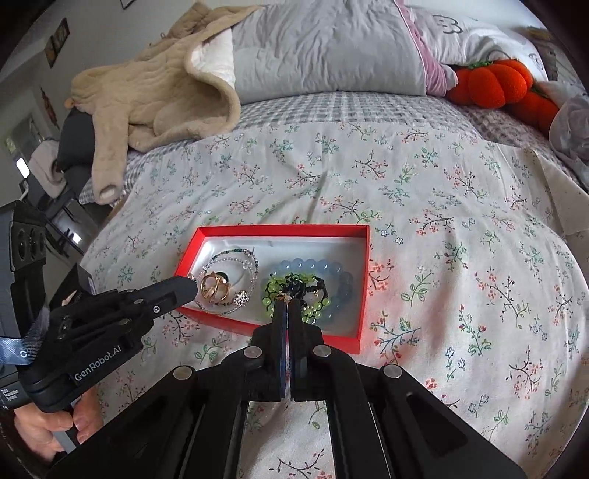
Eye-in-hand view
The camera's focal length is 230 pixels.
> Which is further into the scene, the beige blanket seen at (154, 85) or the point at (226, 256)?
beige blanket seen at (154, 85)
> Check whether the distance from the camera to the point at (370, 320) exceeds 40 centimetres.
No
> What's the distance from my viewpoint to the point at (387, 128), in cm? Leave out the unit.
32.7
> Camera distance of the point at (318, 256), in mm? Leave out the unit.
191
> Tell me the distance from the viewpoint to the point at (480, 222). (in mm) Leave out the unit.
204
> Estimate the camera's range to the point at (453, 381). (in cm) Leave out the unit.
12.5
